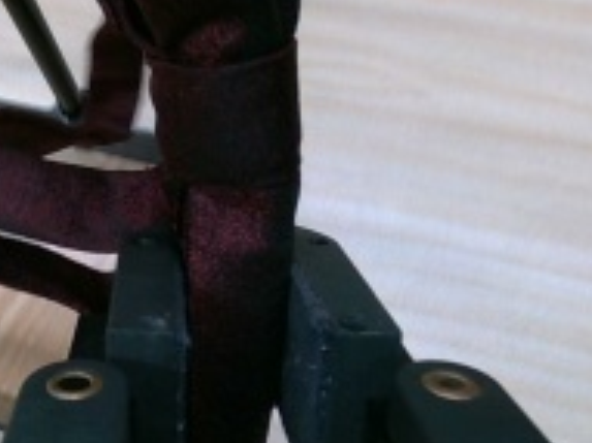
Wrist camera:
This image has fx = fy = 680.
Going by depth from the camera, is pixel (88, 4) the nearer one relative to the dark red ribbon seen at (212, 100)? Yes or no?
no
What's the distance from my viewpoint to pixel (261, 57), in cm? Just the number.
7.7
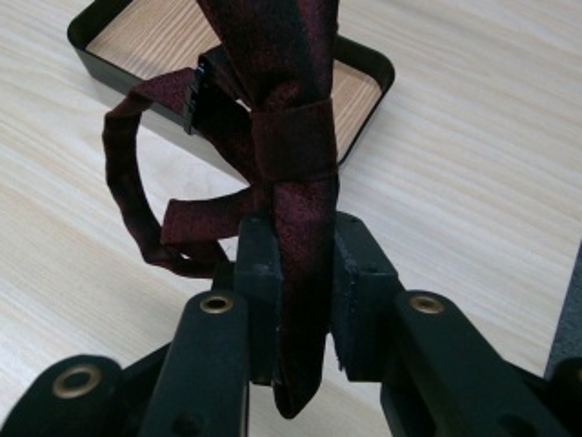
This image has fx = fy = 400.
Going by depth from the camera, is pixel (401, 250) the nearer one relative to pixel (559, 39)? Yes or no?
yes
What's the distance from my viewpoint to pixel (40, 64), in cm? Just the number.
27.0
